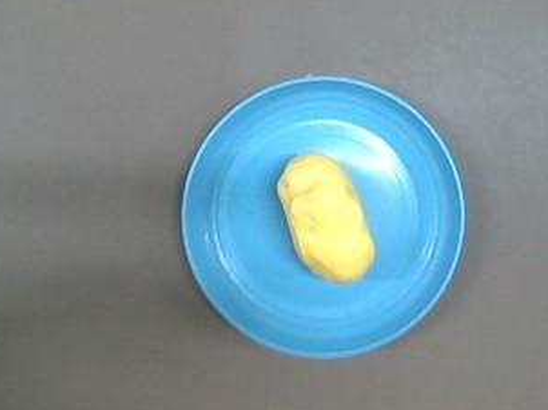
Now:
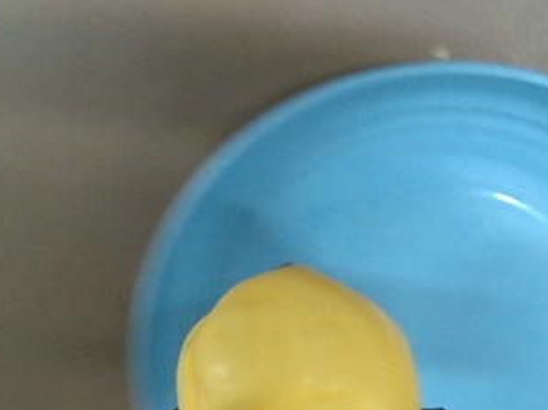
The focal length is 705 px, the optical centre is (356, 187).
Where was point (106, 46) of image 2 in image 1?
[154, 87]
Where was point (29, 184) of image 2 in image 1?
[119, 157]
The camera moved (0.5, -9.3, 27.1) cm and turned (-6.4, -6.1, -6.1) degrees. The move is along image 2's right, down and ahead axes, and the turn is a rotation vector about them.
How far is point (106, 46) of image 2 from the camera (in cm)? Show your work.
Same point in image 1: (154, 87)
Lens distortion: small
With the camera's turn undone = (154, 87) rotated by (6.4, 6.1, 6.1) degrees = (245, -9)
Parallax in x = 245 − 106 = 139 px
Pixels from centre = 245 − 356 = -111 px
Depth = (focal length × move right − pixels from centre × move ahead) ÷ parallax = (705 × 0.5 − (-111) × 27.1) ÷ 139 = (352.5 − (-3008.1)) ÷ 139 = 3360.6 ÷ 139 = 24.2 cm
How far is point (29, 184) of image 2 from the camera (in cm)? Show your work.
Same point in image 1: (119, 157)
Lens distortion: small
With the camera's turn undone = (119, 157) rotated by (6.4, 6.1, 6.1) degrees = (206, 59)
Parallax in x = 206 − 29 = 177 px
Pixels from centre = 206 − 356 = -150 px
Depth = (focal length × move right − pixels from centre × move ahead) ÷ parallax = (705 × 0.5 − (-150) × 27.1) ÷ 177 = (352.5 − (-4065)) ÷ 177 = 4417.5 ÷ 177 = 25.0 cm
